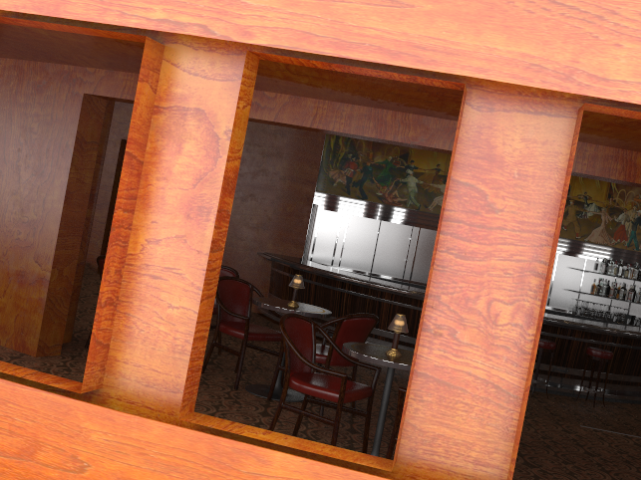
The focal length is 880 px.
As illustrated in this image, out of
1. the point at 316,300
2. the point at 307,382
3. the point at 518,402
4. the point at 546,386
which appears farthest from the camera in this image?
the point at 316,300

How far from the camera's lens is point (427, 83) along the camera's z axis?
3326 mm

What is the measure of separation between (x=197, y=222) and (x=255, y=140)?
1154 cm

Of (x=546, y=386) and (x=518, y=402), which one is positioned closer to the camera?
(x=518, y=402)

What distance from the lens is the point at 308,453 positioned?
3454mm

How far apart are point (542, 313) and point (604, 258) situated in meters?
12.6

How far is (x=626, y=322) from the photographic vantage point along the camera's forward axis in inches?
589

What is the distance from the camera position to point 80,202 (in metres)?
6.93

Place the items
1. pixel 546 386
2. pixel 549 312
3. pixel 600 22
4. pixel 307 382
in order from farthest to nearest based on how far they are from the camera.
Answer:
pixel 549 312
pixel 546 386
pixel 307 382
pixel 600 22

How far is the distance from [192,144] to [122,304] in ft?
2.36

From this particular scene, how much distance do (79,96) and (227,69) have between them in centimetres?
355

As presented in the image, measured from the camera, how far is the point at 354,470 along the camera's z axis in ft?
10.5

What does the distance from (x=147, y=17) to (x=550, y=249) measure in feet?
5.83

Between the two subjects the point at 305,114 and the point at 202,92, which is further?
the point at 305,114

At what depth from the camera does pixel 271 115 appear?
6.12m

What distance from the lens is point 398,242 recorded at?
50.6 ft

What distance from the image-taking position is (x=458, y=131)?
3280 mm

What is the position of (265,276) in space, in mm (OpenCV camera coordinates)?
(-931, 618, 15061)

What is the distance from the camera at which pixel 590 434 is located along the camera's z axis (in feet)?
25.6

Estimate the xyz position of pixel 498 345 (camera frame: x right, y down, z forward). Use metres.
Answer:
(0.67, 0.40, 3.32)

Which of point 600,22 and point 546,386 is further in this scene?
point 546,386

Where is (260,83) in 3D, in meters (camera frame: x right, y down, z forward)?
(-0.39, -1.02, 5.75)

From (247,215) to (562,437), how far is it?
852 centimetres
